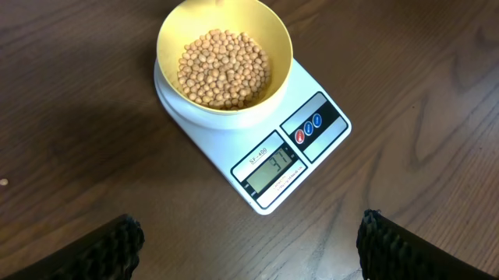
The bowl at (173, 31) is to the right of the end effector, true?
no
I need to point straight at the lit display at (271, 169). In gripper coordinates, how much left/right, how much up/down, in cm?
2.2 right and 7.2 down
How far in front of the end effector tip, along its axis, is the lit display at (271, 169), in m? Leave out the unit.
0.156
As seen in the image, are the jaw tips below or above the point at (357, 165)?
below
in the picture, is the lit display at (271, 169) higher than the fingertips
yes
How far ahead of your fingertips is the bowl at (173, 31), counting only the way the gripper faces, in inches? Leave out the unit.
7.1
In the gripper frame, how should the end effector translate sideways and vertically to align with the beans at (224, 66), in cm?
2.7 left and 2.7 up
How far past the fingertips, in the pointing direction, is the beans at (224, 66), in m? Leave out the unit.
0.190
